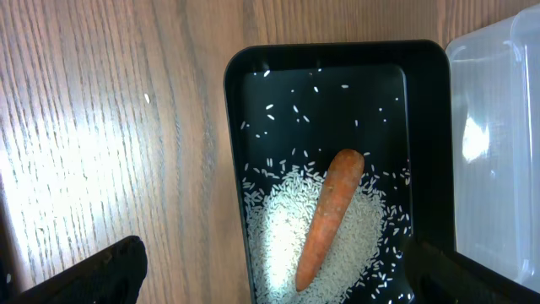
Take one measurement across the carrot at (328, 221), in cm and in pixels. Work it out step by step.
Actual span ≈ 2.1 cm
Edges: (313, 216), (338, 225)
Span in pixels = √((338 − 313)² + (225 − 216)²) = 27 px
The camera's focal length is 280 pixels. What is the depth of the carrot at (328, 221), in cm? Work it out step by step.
Distance = focal length × actual span ÷ span in pixels = 280 × 2.1 ÷ 27 = 21.8 cm
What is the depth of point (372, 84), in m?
0.251
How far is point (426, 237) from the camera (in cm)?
26.7
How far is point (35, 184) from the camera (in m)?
0.194
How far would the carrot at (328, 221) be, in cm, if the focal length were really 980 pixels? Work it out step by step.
Distance = focal length × actual span ÷ span in pixels = 980 × 2.1 ÷ 27 = 76.2 cm
